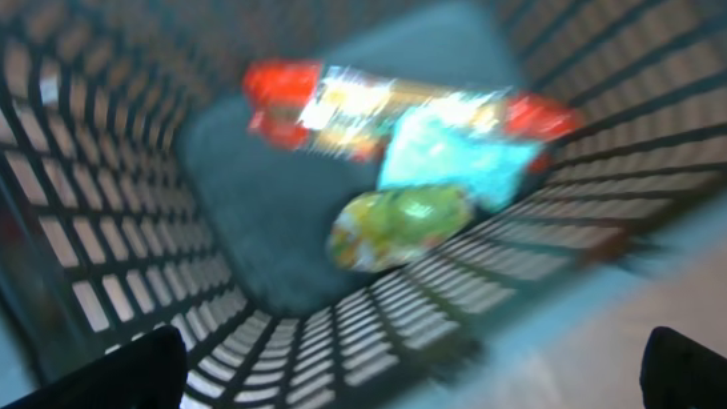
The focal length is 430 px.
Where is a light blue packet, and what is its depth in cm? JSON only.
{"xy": [452, 157], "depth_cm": 42.5}
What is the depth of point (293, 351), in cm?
32.6
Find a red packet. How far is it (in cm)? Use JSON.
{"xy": [380, 96], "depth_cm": 40.9}
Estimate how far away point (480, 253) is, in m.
0.34
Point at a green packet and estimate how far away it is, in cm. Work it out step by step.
Location: (398, 217)
Endpoints: (328, 241), (472, 212)
Apparent span = sqrt((472 - 328)**2 + (241 - 212)**2) = 147 px
Actual span ~ 14.3 cm
Depth = focal length * actual span / apparent span = 430 * 14.3 / 147 = 41.8 cm
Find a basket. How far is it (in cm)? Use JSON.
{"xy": [100, 277], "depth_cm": 23.3}
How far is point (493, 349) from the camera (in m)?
0.21
